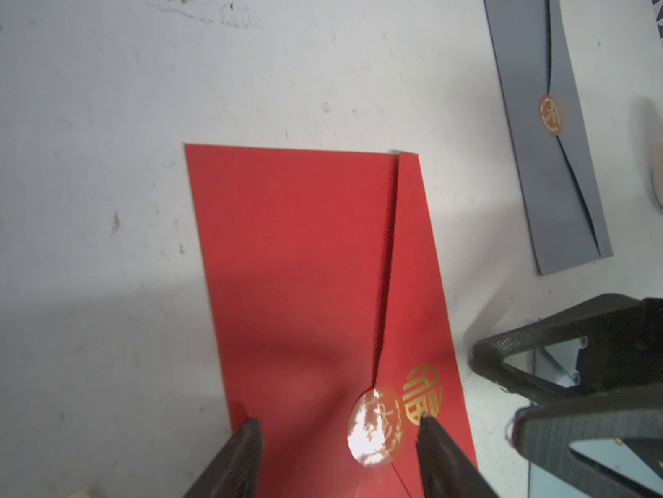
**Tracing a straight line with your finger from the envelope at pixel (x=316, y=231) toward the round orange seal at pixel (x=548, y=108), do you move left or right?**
right

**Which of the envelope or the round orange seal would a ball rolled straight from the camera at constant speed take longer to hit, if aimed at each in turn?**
the round orange seal

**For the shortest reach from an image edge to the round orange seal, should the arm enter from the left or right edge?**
right

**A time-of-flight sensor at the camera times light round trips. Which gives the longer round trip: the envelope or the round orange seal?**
the round orange seal

